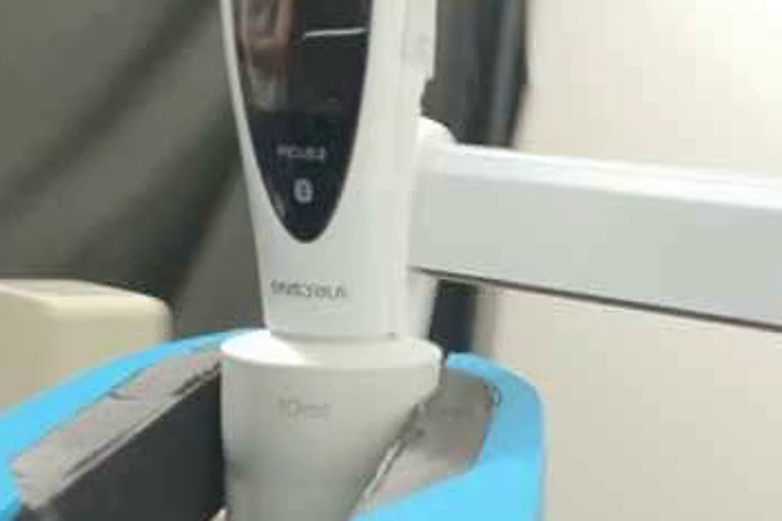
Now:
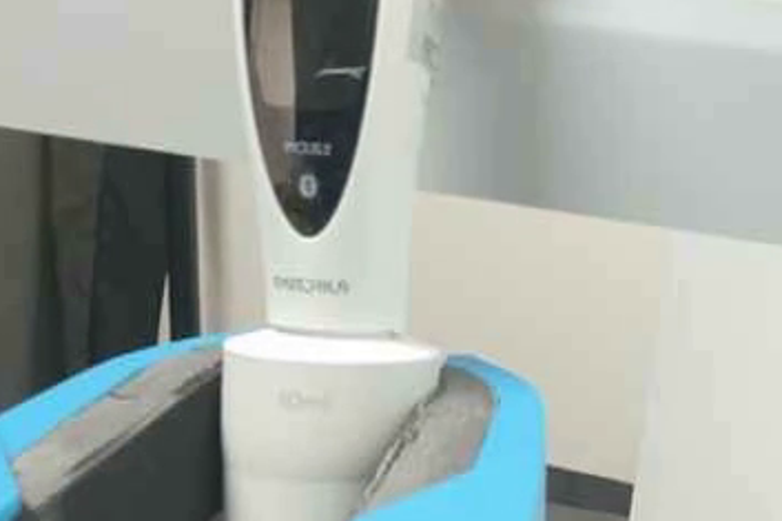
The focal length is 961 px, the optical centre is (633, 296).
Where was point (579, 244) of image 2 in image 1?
out of view
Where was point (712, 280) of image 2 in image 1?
out of view
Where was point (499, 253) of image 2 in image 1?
[719, 494]
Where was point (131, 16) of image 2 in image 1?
[590, 216]
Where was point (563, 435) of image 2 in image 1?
out of view
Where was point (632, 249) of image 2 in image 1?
out of view
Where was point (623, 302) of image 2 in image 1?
out of view
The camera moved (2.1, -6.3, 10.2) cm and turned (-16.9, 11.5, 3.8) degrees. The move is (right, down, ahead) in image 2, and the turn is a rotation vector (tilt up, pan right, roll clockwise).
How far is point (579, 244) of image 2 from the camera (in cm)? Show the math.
In image 1: out of view, so can't triangulate
Depth ≈ 107.4 cm
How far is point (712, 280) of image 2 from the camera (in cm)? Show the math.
In image 1: out of view, so can't triangulate
Depth ≈ 42.9 cm
